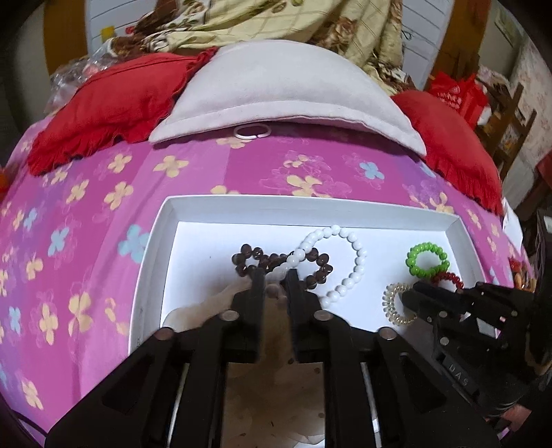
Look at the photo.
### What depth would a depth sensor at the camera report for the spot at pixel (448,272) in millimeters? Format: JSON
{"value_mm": 179}

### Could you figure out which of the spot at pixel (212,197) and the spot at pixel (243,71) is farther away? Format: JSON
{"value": "spot at pixel (243,71)"}

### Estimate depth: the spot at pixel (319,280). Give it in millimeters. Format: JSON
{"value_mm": 165}

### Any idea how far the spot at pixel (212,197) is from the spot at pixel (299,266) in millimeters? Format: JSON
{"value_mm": 91}

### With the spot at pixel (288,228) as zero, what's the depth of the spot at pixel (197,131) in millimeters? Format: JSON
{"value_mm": 45}

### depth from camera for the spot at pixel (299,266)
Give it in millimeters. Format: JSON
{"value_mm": 174}

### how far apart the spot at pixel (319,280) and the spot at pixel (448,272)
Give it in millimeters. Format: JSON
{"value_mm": 165}

